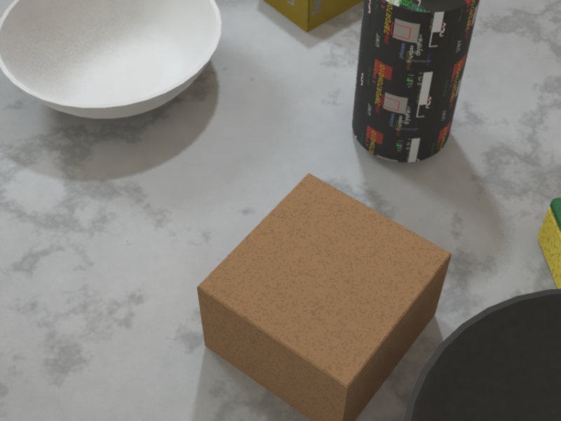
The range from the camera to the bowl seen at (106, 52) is 0.607m.
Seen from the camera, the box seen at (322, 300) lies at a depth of 0.410m.
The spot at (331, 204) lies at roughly 0.447m from the camera.
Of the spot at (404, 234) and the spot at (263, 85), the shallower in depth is the spot at (404, 234).
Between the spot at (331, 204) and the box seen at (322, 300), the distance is 0.060m.
